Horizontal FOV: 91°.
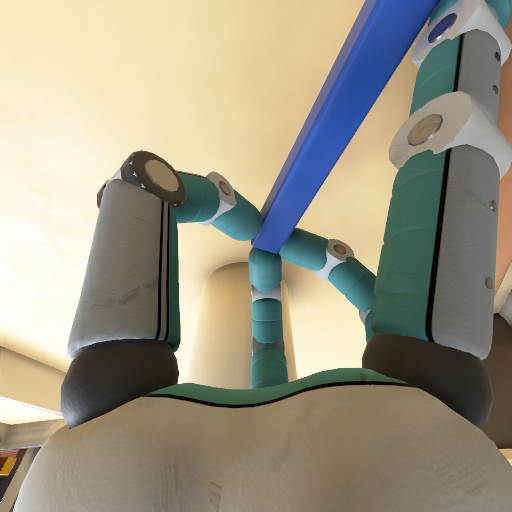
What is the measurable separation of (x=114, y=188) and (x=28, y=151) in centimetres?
17.5

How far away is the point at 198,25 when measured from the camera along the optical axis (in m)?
0.129

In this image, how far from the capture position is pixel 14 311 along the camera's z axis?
1.040 ft

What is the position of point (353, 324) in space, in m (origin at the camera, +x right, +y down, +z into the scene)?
(0.131, 0.092, 0.339)

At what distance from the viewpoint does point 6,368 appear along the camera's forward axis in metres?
0.384

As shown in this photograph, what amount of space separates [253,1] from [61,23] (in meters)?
0.098

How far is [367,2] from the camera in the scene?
0.074 m

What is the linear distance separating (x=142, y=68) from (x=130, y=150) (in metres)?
0.051

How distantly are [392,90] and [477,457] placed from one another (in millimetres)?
179

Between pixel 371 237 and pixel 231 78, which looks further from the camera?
pixel 371 237

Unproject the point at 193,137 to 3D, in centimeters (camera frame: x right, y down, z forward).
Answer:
(-4.2, -7.9, 16.8)

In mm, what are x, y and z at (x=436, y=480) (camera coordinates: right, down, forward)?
(19, 23, 26)

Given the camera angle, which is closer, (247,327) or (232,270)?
(247,327)

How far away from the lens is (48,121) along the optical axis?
161 millimetres

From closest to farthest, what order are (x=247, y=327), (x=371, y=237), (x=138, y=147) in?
(x=138, y=147) → (x=247, y=327) → (x=371, y=237)

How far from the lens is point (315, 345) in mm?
383

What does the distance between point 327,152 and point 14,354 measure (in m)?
0.543

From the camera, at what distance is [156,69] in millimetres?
141

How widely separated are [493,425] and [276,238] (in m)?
2.371

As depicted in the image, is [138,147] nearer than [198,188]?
No

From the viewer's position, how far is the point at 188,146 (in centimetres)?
17.2

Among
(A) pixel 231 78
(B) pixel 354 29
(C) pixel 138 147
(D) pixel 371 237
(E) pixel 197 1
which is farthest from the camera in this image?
(D) pixel 371 237

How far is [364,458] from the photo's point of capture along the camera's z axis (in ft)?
0.090
